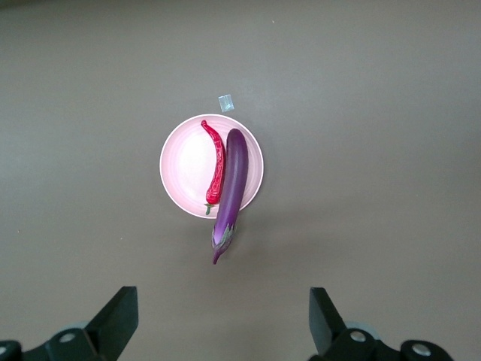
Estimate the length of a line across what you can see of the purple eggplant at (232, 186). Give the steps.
True size ~ 23.2 cm
Edges: (222, 253), (241, 131)
Apparent size = sqrt((241 - 222)**2 + (253 - 131)**2) = 123 px
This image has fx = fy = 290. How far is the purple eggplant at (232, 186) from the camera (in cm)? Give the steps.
Depth = focal length * true size / apparent size = 290 * 23.2 / 123 = 54.7 cm
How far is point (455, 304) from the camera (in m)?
0.573
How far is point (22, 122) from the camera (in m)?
0.592
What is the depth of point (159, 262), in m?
0.605
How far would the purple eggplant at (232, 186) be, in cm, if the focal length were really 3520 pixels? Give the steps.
Depth = focal length * true size / apparent size = 3520 * 23.2 / 123 = 663.9 cm
